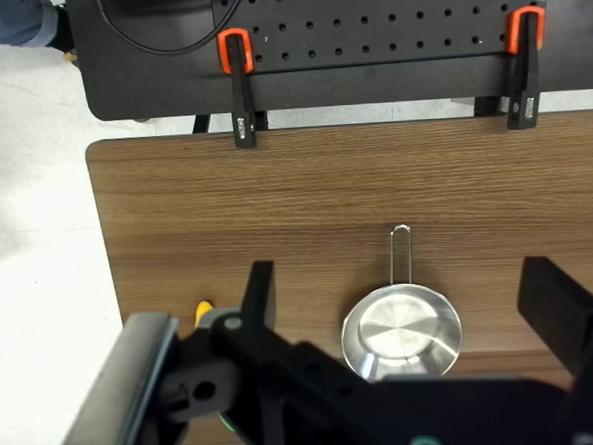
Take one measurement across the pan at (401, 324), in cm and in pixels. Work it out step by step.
True size ≈ 12.1 cm
Edge pixels: (369, 293), (461, 341)
Size in the image = √((461 − 369)² + (341 − 293)²) = 104 px
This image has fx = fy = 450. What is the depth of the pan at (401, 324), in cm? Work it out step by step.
Depth = focal length × true size / size in the image = 450 × 12.1 / 104 = 52.4 cm
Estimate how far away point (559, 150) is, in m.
0.460
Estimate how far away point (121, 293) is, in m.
0.529
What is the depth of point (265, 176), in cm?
47.5
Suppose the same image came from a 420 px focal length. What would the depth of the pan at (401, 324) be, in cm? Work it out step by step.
Depth = focal length × true size / size in the image = 420 × 12.1 / 104 = 48.9 cm
